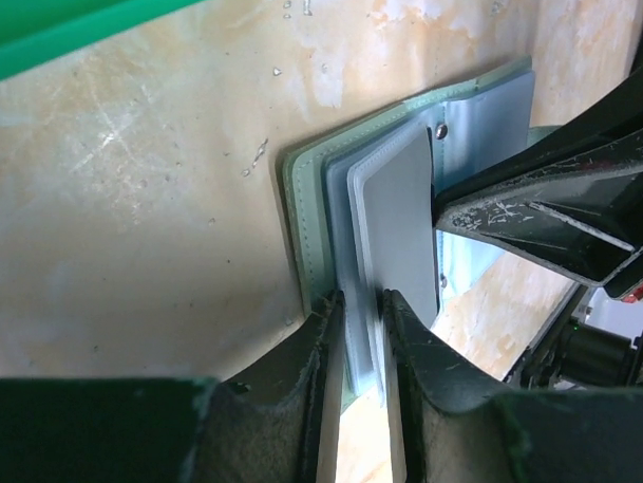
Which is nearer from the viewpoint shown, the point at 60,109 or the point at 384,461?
the point at 60,109

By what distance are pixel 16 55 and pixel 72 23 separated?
0.011 m

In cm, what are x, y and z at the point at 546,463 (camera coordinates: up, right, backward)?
(-1.5, 1.5, -2.9)

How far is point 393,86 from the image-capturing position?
0.150 m

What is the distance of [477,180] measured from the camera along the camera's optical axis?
0.171m

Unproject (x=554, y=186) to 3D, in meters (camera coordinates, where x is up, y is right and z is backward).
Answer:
(0.020, 0.085, -0.159)

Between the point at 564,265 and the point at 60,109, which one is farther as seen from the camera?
the point at 564,265

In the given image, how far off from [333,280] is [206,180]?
5.4cm

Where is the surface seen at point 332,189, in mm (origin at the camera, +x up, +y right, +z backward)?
(14, 3, -128)

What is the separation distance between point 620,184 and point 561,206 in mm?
23

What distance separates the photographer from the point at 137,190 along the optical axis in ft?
0.319

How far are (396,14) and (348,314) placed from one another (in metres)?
0.097

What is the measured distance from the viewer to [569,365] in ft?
1.410

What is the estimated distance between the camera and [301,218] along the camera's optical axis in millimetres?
127

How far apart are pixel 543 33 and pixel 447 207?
0.138 meters

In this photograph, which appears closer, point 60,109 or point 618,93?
point 60,109

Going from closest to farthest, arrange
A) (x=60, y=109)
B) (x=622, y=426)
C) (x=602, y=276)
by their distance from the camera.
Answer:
1. (x=622, y=426)
2. (x=60, y=109)
3. (x=602, y=276)

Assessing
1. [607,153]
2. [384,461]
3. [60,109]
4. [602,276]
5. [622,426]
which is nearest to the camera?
[622,426]

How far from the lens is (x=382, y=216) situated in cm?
14.7

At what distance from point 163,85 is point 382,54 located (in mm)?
75

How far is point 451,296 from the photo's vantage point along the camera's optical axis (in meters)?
0.225

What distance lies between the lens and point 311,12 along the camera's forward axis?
11.8 cm

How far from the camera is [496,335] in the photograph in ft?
1.022
